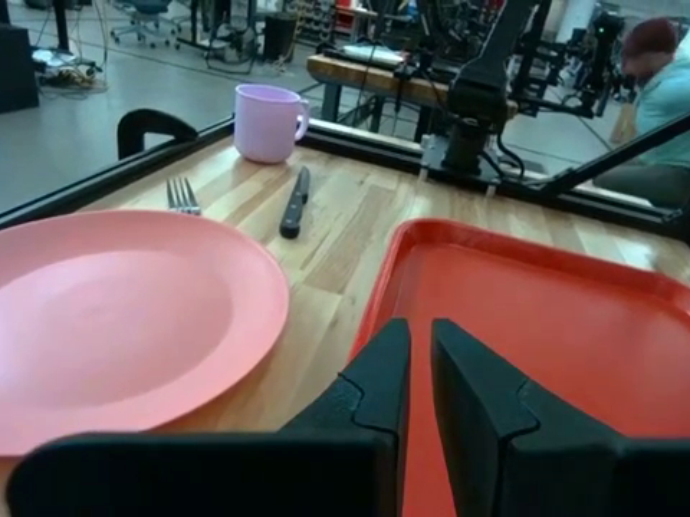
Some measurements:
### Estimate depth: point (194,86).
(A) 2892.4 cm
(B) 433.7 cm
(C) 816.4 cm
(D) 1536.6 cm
B

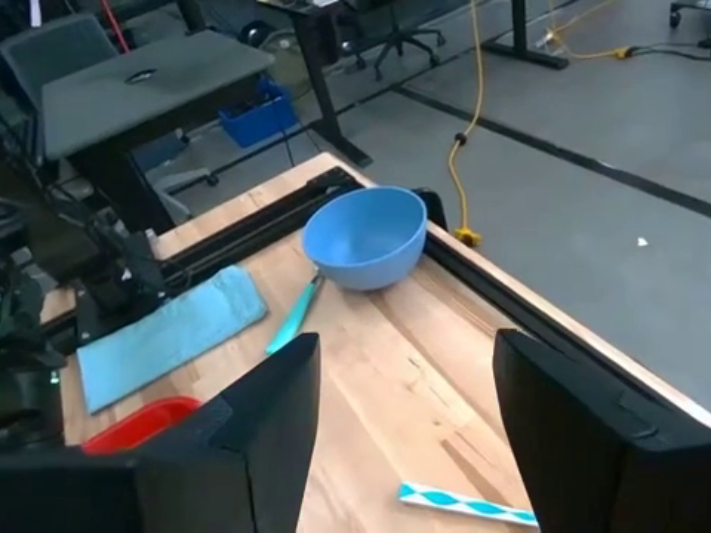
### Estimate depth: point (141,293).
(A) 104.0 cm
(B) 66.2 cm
B

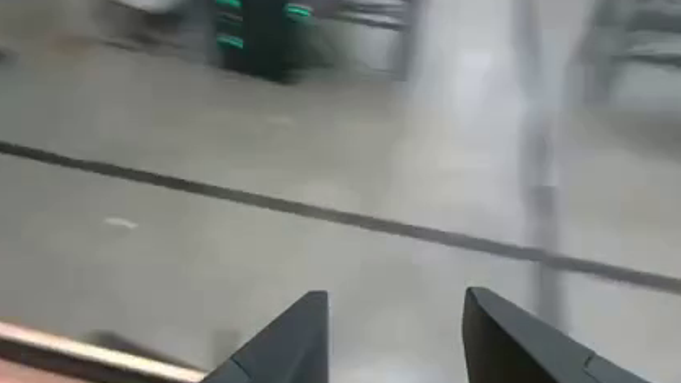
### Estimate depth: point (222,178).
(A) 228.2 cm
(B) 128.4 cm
A

